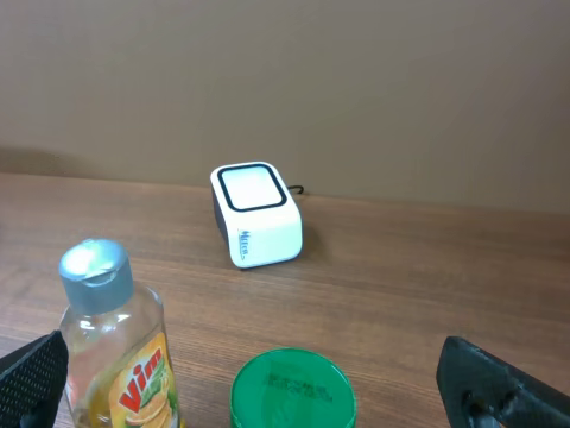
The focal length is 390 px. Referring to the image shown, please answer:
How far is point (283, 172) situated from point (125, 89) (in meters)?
0.30

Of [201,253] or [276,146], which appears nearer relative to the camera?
[201,253]

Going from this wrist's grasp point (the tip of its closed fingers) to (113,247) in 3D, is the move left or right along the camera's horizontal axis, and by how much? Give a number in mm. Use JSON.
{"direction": "left", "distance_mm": 73}

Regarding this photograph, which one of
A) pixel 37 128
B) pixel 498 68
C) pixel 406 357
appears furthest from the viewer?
pixel 37 128

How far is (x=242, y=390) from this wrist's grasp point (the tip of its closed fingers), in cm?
12.4

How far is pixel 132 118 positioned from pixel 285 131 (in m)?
0.27

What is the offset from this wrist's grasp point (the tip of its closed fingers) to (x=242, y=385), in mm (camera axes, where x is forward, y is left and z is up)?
(111, 15, -58)

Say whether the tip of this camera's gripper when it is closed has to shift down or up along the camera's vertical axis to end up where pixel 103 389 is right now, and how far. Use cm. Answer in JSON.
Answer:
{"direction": "down", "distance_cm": 5.3}

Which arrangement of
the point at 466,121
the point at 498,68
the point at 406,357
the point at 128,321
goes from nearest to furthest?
the point at 128,321
the point at 406,357
the point at 498,68
the point at 466,121

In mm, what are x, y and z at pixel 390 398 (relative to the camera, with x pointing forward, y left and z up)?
(300, -79, -141)

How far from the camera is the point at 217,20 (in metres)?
0.55

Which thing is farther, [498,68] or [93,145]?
[93,145]

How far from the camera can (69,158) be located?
27.75 inches

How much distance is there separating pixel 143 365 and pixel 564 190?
0.61 m

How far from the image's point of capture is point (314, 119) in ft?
1.94

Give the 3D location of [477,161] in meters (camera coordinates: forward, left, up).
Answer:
(0.576, -0.275, 0.076)

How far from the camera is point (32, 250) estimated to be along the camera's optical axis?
47.8cm

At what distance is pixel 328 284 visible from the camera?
0.43 m

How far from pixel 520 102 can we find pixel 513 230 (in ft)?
0.55

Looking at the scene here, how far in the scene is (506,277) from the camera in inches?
17.53

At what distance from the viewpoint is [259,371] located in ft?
0.70

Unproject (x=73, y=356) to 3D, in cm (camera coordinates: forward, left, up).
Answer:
(18.0, 10.4, -7.0)

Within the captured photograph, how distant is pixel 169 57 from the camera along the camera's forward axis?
1.922 feet

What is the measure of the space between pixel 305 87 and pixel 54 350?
1.771ft

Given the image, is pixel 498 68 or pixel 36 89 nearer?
pixel 498 68

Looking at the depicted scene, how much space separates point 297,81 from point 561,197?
0.41 meters

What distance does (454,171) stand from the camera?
1.931ft
